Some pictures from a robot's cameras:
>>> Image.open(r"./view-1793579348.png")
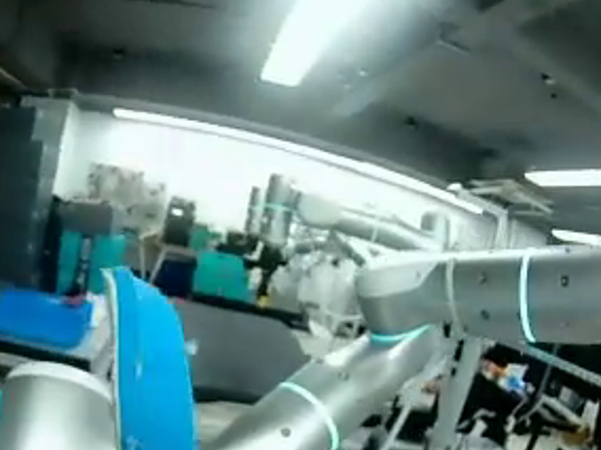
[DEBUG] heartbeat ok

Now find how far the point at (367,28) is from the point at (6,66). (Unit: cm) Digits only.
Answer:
364
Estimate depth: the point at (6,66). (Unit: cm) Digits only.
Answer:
389
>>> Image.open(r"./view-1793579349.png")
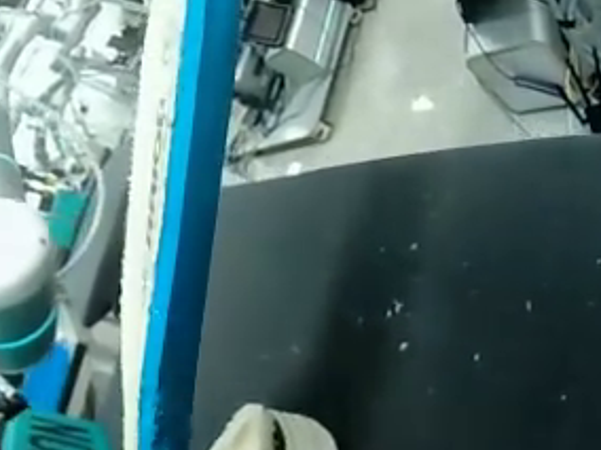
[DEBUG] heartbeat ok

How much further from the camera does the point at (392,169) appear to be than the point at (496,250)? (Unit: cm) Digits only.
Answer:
9
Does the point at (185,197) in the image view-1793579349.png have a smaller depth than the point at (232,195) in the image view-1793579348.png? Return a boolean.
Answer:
True
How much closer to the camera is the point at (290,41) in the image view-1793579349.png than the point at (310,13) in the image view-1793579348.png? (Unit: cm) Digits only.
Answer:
53
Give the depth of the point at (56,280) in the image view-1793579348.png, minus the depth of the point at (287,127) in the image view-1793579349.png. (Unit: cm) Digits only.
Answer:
-45
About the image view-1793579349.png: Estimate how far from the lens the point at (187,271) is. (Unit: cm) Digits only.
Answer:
7
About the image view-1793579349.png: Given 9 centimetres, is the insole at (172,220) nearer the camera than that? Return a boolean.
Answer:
True
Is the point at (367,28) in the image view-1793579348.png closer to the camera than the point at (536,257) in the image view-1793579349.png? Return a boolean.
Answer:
False
